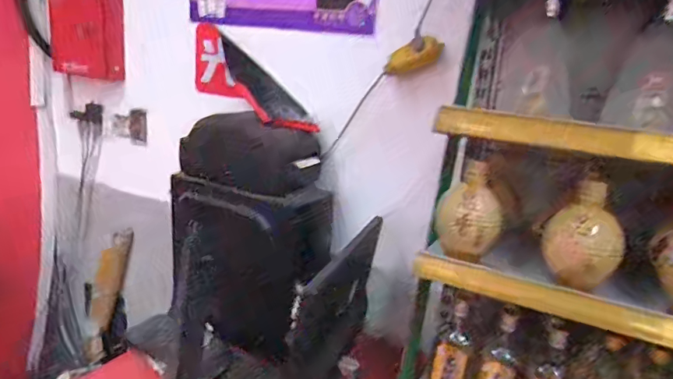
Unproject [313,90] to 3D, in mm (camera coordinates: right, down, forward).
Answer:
(-60, -259, 1268)

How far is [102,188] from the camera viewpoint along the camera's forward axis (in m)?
1.784

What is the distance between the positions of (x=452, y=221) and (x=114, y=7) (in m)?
1.247

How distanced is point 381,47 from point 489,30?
27.5cm

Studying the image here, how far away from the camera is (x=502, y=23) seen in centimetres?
85.5

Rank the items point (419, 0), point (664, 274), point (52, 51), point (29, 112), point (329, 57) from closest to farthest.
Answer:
point (664, 274), point (419, 0), point (329, 57), point (52, 51), point (29, 112)

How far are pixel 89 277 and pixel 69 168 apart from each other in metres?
0.434

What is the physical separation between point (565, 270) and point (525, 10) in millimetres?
429

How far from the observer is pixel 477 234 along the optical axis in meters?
0.764

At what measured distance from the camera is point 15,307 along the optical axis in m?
1.918

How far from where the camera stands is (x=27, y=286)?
192.9 cm

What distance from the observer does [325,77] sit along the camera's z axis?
123.4 centimetres

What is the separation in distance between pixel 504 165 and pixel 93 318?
1744 mm

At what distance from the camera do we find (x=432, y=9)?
3.352ft

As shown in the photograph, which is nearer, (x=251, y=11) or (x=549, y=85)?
(x=549, y=85)

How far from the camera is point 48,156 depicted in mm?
1795

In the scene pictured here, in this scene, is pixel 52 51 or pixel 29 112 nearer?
pixel 52 51

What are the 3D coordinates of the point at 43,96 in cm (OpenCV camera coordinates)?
(-105.1, -33.3, 172.8)

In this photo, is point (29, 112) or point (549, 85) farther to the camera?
point (29, 112)

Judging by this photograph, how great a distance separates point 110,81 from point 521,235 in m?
1.367

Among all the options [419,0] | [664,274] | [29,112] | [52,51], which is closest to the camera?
[664,274]

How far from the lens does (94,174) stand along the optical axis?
5.794 ft

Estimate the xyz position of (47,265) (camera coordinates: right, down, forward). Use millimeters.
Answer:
(-1144, 301, 1912)
